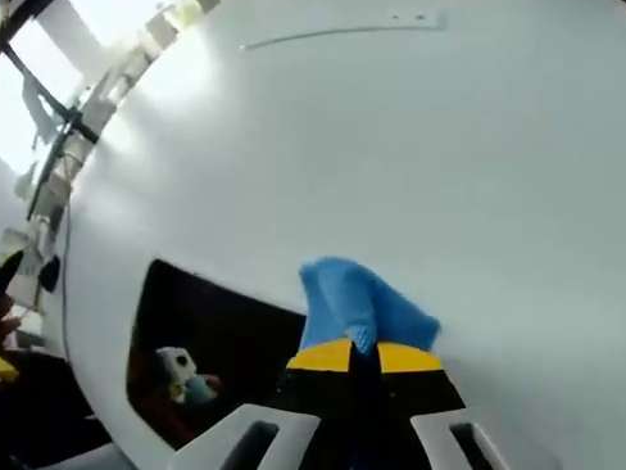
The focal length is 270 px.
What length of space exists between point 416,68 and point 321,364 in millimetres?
254

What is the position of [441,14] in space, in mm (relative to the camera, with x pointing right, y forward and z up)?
(155, 234, 286)

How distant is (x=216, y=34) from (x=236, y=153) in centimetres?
44.6

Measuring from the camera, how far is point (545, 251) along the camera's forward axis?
12.1 centimetres

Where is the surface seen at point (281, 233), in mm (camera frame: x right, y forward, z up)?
(-23, 193, 1)

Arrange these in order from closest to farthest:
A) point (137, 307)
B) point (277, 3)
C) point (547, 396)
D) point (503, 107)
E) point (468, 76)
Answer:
point (547, 396) < point (503, 107) < point (468, 76) < point (137, 307) < point (277, 3)

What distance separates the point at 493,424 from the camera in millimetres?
47

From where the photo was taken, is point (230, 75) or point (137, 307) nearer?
point (137, 307)

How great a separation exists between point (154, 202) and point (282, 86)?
19.3cm

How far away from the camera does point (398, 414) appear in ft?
0.20

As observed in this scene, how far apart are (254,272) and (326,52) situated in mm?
256

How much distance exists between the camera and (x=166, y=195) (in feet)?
0.87

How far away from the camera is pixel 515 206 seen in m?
0.14

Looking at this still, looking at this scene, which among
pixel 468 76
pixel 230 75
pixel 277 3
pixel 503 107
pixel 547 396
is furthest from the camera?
pixel 277 3

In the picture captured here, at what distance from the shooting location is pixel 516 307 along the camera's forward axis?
0.392ft

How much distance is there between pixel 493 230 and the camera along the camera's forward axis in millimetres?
139

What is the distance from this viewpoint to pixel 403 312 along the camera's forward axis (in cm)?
11.7

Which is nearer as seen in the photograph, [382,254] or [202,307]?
[382,254]

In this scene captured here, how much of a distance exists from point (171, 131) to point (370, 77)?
0.891ft

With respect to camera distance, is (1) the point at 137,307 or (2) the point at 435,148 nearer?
(2) the point at 435,148

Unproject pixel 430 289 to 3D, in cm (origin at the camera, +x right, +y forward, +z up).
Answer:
(6.7, 14.4, -3.2)

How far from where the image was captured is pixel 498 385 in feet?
0.35

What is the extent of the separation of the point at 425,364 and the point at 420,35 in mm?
318
